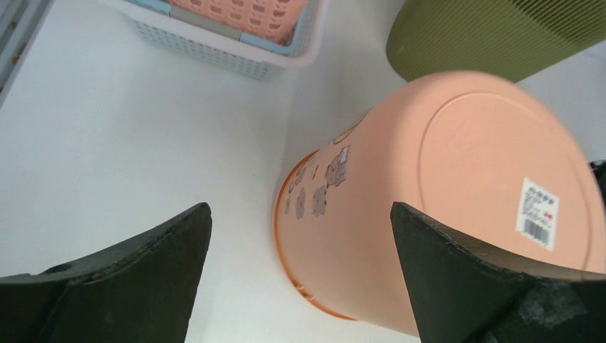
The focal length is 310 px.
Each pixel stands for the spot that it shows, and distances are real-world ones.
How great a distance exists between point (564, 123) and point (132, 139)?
0.798 m

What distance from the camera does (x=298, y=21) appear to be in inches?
15.18

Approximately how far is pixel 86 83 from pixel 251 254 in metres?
0.296

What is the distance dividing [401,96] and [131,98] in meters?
0.341

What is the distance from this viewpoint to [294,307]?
0.384m

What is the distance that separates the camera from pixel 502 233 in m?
0.198

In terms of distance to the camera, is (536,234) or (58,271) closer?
(58,271)

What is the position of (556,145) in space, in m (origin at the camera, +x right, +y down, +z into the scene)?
(0.194, -0.021, 0.234)

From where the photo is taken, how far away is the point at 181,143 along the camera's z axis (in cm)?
39.4

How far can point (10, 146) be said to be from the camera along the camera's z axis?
338mm

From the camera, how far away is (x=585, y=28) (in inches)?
13.56

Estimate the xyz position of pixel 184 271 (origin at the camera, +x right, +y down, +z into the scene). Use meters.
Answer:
(-0.045, 0.037, 0.115)

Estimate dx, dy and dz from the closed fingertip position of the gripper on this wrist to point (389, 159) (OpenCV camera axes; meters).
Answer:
(0.054, -0.026, 0.039)

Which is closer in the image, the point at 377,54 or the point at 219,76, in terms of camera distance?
the point at 219,76

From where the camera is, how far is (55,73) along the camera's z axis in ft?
1.218

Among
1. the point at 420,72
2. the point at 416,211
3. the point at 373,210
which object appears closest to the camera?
the point at 416,211

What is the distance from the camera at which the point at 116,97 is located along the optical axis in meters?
0.385

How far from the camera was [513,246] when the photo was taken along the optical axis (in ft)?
0.648

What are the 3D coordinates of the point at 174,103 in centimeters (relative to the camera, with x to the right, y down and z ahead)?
(-17.1, -9.1, 40.4)

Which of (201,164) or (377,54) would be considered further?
(377,54)

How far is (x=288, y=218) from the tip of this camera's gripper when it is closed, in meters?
0.201

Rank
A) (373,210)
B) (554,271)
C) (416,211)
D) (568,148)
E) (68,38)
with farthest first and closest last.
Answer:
(68,38), (568,148), (373,210), (416,211), (554,271)

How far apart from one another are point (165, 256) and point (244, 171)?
0.313 meters

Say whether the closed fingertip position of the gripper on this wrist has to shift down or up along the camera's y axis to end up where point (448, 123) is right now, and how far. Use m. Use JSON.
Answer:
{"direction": "up", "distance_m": 0.050}

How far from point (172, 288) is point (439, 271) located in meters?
0.089

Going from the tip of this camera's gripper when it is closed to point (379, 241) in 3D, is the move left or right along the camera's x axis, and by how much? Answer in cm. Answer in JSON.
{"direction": "right", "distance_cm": 4.7}

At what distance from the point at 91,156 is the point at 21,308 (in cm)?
37.3
